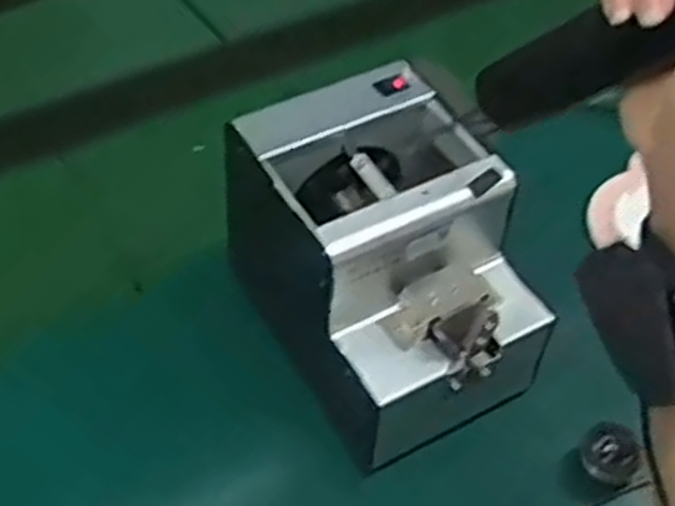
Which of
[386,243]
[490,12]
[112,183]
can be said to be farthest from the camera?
[490,12]

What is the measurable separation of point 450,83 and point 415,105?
0.821 ft

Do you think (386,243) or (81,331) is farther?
(81,331)

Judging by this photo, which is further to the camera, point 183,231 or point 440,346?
point 183,231

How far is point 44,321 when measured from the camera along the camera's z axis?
729 mm

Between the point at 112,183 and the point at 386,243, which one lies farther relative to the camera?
the point at 112,183

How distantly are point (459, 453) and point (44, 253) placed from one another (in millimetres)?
362

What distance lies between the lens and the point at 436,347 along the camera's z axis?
535mm

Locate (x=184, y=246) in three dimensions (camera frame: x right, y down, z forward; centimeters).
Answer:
(-12.0, -0.5, 74.0)

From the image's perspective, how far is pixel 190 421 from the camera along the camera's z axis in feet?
2.503

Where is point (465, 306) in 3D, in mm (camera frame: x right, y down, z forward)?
(71, 30, 529)

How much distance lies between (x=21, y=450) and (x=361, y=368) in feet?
1.117

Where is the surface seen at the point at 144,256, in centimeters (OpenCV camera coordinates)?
(-15.0, 0.3, 73.2)

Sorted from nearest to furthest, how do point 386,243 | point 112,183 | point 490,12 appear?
point 386,243 < point 112,183 < point 490,12

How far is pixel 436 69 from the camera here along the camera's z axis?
812mm

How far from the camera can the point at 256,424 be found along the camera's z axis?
0.769m

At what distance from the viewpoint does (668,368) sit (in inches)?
16.49

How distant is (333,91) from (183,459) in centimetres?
35.1

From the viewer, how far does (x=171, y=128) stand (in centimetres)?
72.6

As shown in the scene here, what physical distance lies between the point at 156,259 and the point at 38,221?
93 mm

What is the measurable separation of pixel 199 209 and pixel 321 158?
8.34 inches

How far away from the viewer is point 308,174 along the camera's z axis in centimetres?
55.1

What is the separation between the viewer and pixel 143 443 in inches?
29.74
